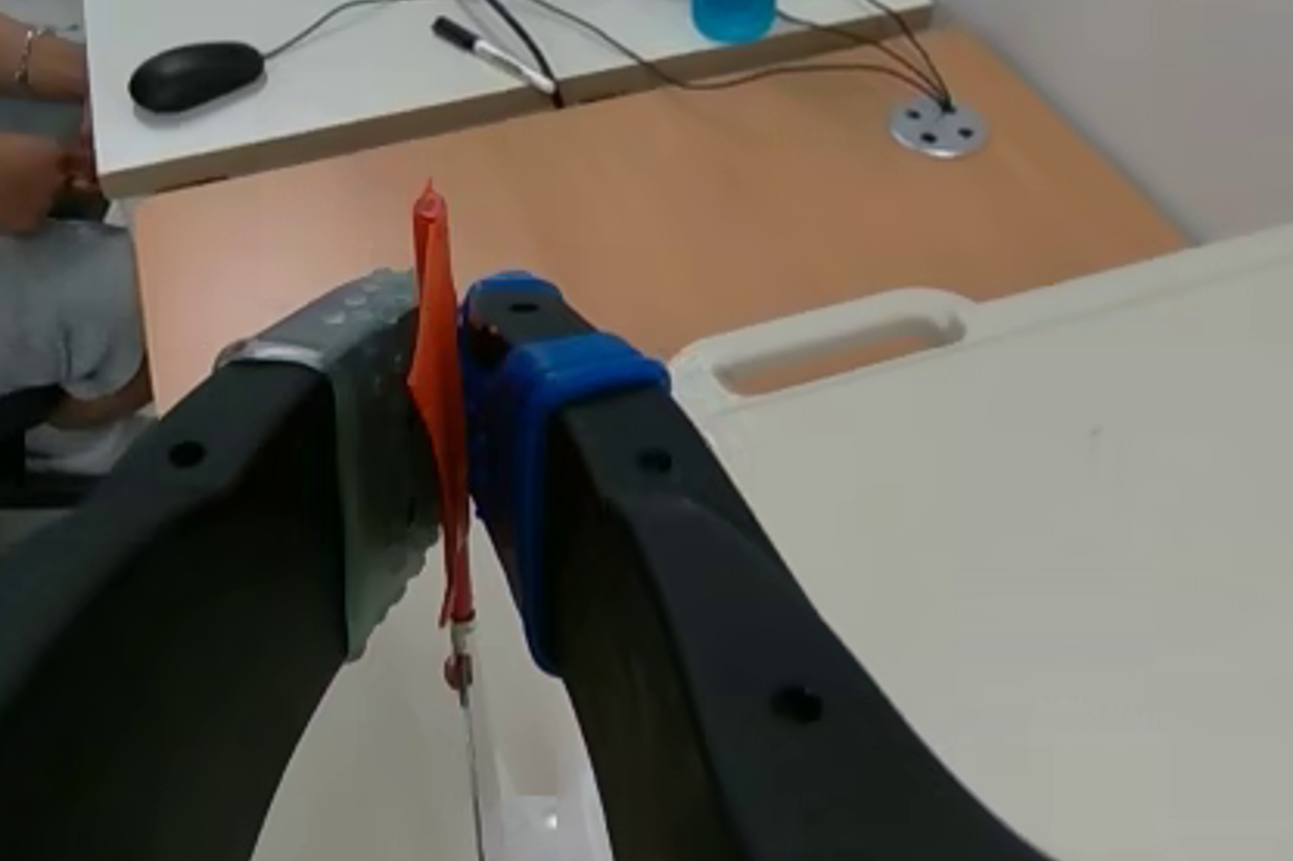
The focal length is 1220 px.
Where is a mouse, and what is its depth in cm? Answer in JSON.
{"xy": [188, 79], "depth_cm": 92.9}
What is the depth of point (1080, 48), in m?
0.893
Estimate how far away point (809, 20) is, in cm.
100.1
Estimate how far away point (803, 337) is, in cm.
49.0
